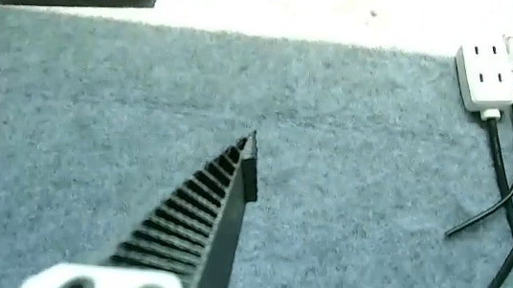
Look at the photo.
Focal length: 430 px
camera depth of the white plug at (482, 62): 29.5 cm
